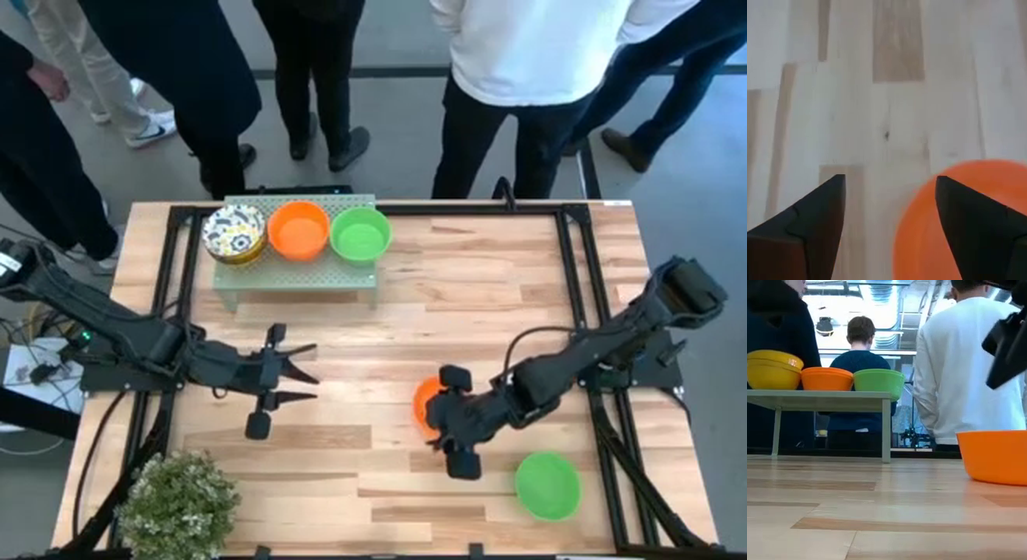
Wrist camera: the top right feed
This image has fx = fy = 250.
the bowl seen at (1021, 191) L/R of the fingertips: right
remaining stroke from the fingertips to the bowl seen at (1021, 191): 5.2 centimetres
